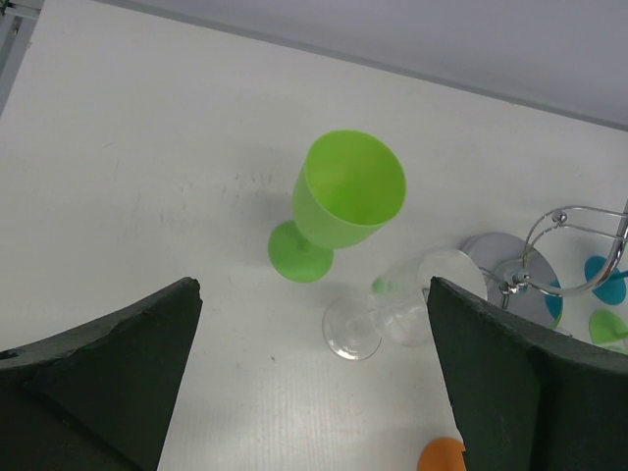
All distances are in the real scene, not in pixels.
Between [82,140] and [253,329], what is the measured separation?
0.271 m

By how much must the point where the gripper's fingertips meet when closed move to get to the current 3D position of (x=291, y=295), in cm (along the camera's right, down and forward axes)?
(-2.4, 4.2, 26.2)

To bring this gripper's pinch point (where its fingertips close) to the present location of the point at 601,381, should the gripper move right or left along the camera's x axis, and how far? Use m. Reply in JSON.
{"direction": "right", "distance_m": 0.044}

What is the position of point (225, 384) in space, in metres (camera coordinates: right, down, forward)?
(-0.084, 0.136, 0.359)

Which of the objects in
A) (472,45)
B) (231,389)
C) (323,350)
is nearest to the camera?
(231,389)

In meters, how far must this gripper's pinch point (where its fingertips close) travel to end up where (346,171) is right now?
0.207

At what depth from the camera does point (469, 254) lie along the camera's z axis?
1.573 ft

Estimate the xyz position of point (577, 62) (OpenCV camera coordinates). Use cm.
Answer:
(42.8, -28.8, 61.9)

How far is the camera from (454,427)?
16.11 inches

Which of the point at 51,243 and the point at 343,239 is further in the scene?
the point at 51,243

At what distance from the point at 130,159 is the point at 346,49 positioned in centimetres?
36.7

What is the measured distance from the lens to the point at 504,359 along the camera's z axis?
88mm

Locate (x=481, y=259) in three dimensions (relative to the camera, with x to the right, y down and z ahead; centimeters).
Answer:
(21.0, 2.5, 48.2)

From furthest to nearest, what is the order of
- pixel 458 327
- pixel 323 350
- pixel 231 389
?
pixel 323 350 → pixel 231 389 → pixel 458 327

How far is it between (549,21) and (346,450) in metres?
0.632

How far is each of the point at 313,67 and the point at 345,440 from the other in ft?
1.566

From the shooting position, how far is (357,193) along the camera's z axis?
1.142ft

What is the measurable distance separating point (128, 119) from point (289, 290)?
26.7cm

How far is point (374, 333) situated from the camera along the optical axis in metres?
0.421

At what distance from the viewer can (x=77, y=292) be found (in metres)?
0.351

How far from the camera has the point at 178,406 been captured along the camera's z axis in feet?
1.120

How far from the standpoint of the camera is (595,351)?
0.077 metres

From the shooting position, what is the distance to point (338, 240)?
30.4 centimetres

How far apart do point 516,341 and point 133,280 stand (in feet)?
1.183

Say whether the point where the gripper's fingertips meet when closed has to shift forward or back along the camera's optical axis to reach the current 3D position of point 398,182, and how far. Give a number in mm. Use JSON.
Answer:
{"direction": "forward", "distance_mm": 155}

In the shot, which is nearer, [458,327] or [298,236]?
[458,327]

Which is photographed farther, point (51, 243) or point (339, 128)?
point (339, 128)
